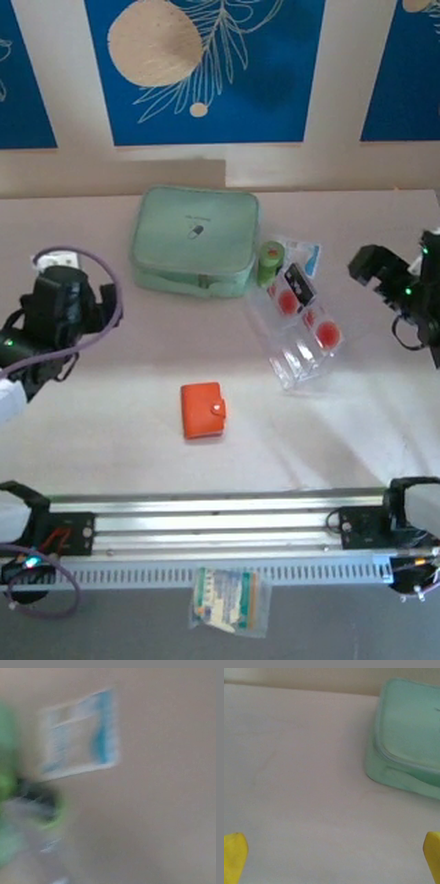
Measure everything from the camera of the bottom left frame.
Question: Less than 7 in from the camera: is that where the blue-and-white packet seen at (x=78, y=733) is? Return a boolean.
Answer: False

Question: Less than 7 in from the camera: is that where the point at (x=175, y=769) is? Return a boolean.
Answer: False

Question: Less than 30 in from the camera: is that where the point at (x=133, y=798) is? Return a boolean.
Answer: True

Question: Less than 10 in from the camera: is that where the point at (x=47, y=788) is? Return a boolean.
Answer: False

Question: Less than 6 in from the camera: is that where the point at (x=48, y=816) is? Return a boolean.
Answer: False

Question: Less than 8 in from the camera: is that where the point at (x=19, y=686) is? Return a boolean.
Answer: False

